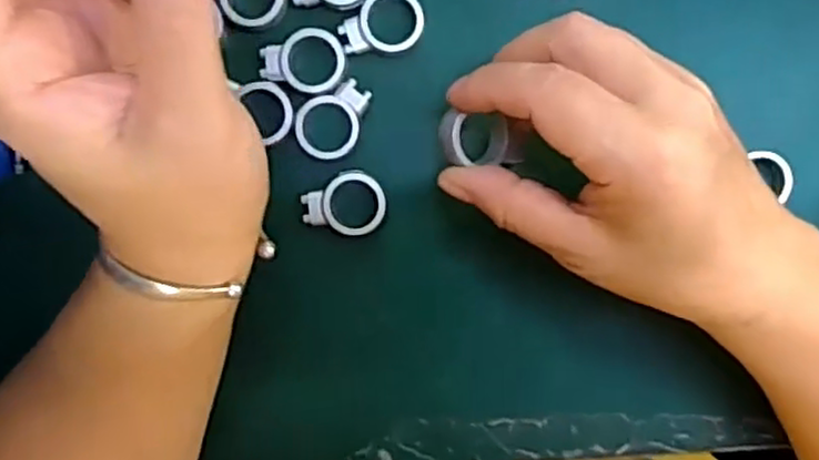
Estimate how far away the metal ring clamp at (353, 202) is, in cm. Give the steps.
Opposite edges: (299, 202), (387, 202)
True size ≈ 3.6 cm
Size in pixels = 387 - 299 = 88 px
Focal length ≈ 760 px
Depth = focal length · true size / size in pixels = 760 · 3.6 / 88 = 31.1 cm
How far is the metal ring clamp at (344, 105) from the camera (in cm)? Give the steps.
Opposite edges: (344, 81), (344, 157)
True size ≈ 3.1 cm
Size in pixels = 157 - 81 = 76 px
Depth = focal length · true size / size in pixels = 760 · 3.1 / 76 = 31.0 cm
